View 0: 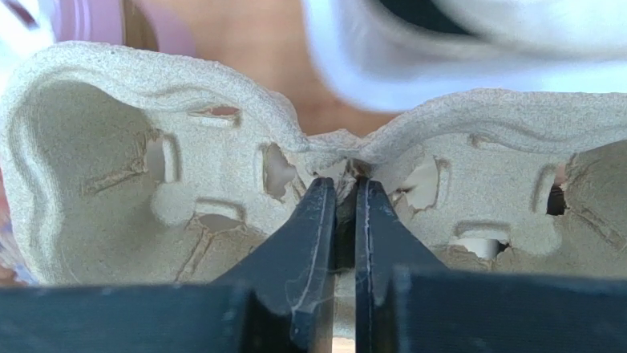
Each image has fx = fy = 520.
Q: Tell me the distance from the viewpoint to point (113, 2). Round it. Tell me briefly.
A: The camera is 25 cm from point (113, 2).
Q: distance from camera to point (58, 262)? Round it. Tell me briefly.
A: Its depth is about 18 cm.
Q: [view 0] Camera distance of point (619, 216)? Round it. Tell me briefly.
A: 16 cm, roughly.
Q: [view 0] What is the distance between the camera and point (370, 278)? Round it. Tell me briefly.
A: Somewhere near 8 cm.
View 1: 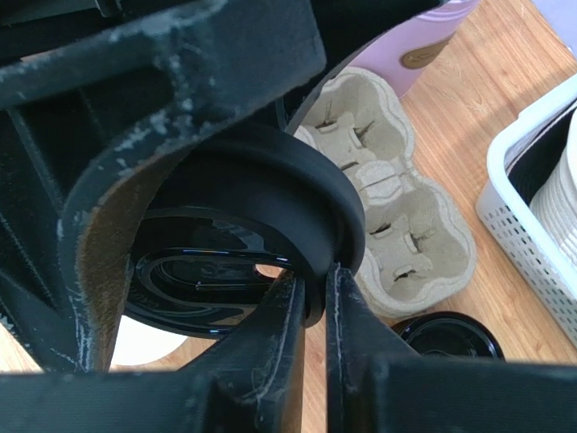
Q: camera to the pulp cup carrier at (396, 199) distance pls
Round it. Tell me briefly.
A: About 42 cm.
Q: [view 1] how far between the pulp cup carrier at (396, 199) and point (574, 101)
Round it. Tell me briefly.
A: Somewhere around 18 cm.
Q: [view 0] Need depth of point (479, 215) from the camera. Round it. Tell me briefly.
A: About 17 cm.
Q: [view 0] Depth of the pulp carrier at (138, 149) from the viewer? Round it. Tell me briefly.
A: The depth is 19 cm.
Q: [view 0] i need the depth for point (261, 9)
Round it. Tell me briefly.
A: It's roughly 35 cm from the lens.
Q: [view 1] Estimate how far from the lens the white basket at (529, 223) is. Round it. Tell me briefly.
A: Estimated at 39 cm.
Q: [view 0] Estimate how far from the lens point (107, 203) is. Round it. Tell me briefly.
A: Its depth is about 19 cm.
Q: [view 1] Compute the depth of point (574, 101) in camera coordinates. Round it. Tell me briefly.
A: Looks like 44 cm.
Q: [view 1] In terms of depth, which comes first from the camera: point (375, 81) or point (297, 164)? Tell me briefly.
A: Looks like point (297, 164).
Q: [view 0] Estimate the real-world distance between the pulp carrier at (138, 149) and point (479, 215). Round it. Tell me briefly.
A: Straight line: 12 cm.
